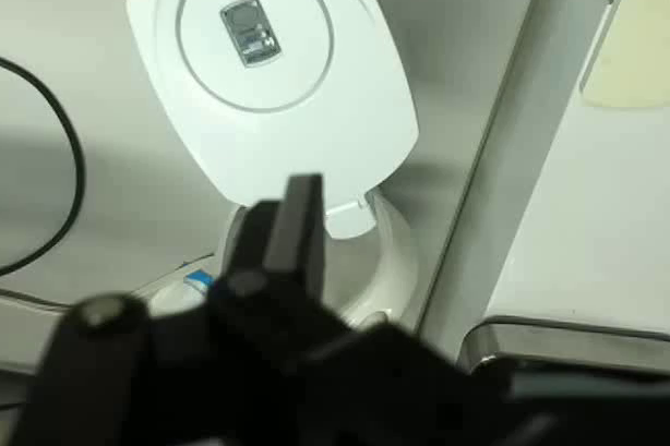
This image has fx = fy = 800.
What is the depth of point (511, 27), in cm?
77.4
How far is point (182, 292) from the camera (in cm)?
90.1
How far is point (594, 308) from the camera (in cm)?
75.7
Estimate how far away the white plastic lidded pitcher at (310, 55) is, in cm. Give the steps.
Physical span ≈ 14.5 cm
Edge pixels: (150, 78), (398, 43)
Span in pixels = √((398 - 150)² + (78 - 43)²) = 250 px
Distance = focal length × physical span / span in pixels = 800 × 14.5 / 250 = 46.4 cm
